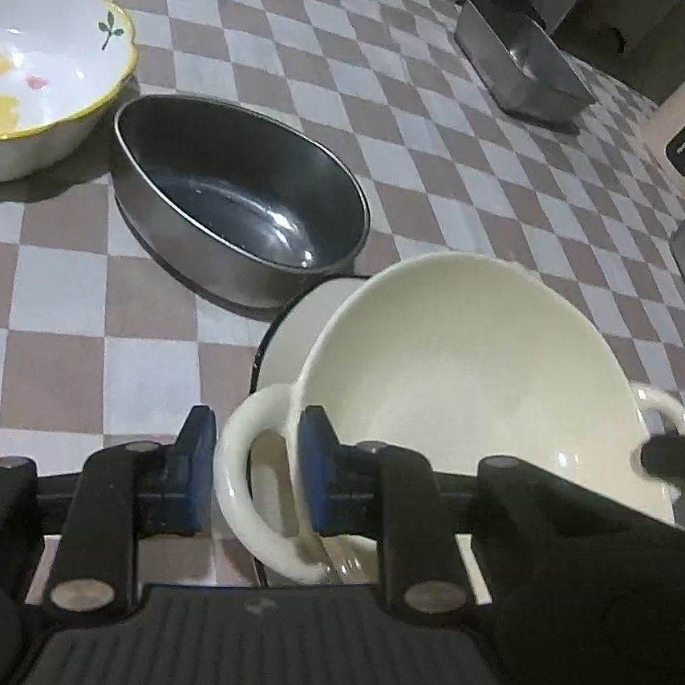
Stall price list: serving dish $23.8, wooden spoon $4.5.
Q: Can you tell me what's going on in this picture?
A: A black gripper is reaching around the handle of a piece of kitchenware, with other containers spread out on a checkered cloth.
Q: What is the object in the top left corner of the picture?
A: It is a white bowl with a yellow rim and a painted leaf design.
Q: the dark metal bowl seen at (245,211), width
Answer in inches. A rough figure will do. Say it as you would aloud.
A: four inches
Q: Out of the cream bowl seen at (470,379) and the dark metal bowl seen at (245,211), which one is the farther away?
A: the dark metal bowl
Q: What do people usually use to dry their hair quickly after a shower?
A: A hair dryer
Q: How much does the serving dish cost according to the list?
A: The serving dish costs $23.8.
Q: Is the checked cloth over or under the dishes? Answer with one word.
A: Under
